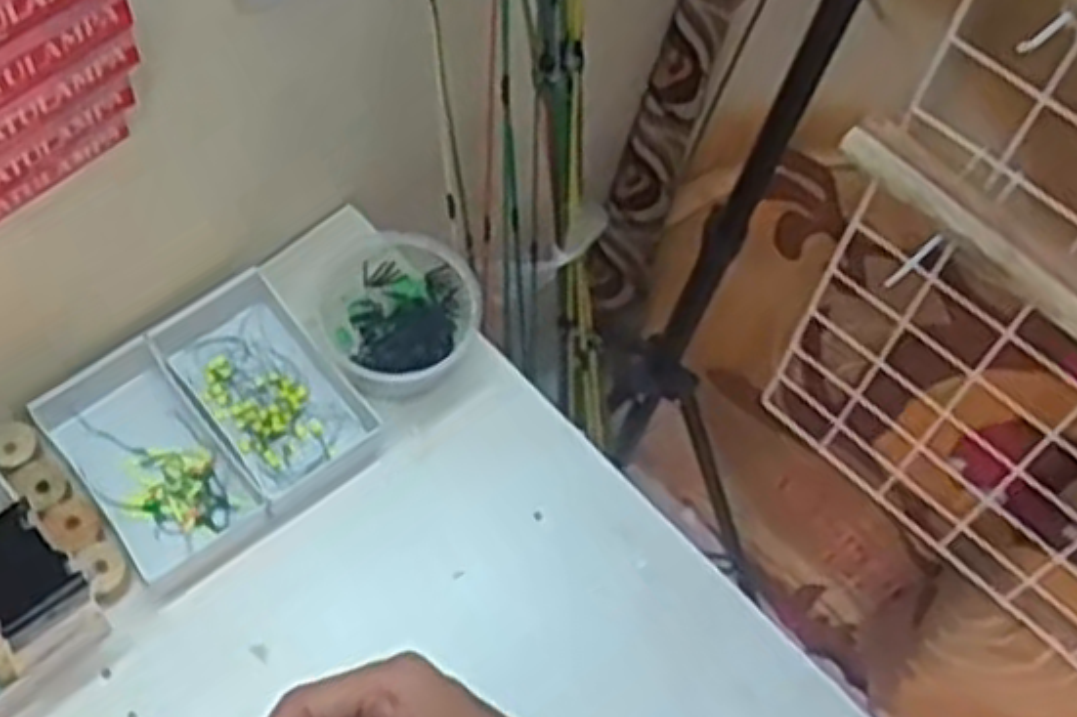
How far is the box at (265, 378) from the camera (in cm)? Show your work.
Endpoints: (205, 296), (341, 483)
Actual span ≈ 14.5 cm
Apparent span = sqrt((341 - 205)^2 + (483 - 296)^2) = 231 px
Focal length ≈ 1270 px
Distance = focal length * actual span / apparent span = 1270 * 14.5 / 231 = 79.7 cm
